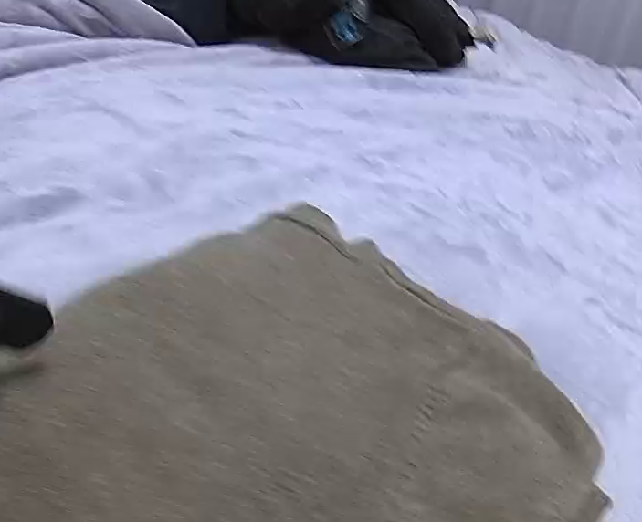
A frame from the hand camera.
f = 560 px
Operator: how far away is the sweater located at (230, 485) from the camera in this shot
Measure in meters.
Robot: 0.155 m
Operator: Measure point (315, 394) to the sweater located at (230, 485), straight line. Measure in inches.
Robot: 2.2 in
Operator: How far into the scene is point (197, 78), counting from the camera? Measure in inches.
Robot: 24.5 in
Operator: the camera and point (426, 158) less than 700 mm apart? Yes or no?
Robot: yes
